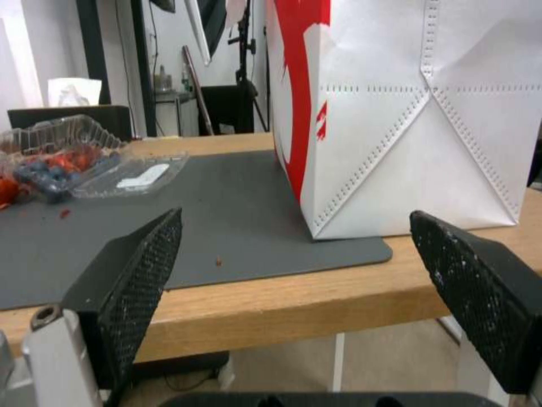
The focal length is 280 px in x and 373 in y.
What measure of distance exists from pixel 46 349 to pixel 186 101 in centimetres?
213.8

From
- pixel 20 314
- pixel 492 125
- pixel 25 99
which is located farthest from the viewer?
pixel 25 99

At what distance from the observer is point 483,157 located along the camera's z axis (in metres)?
0.226

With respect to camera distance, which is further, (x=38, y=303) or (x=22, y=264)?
(x=22, y=264)

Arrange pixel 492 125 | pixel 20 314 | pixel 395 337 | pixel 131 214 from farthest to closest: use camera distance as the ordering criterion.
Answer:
pixel 395 337, pixel 131 214, pixel 492 125, pixel 20 314

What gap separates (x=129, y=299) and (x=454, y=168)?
24.8 centimetres

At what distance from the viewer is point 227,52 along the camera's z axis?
2.527m

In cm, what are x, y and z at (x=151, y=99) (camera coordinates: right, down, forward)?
(-60.4, -39.7, 137.1)

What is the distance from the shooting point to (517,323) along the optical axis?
0.068m

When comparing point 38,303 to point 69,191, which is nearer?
point 38,303

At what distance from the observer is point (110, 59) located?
1.037 meters

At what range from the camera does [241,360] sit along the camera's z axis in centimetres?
118.3

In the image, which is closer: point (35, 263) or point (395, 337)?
point (35, 263)

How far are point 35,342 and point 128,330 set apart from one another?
2.1cm

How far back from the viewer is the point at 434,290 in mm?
178

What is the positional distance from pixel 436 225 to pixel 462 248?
0.014 metres

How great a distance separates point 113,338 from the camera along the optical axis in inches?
2.85

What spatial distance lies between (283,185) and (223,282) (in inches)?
7.75

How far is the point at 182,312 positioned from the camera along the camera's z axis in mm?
172

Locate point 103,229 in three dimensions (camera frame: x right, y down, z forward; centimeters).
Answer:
(-17.7, 2.0, 28.6)

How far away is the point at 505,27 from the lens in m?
0.206

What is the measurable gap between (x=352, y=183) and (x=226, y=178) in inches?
9.58

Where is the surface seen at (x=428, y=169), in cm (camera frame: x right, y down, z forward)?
(13.1, -2.2, 22.5)
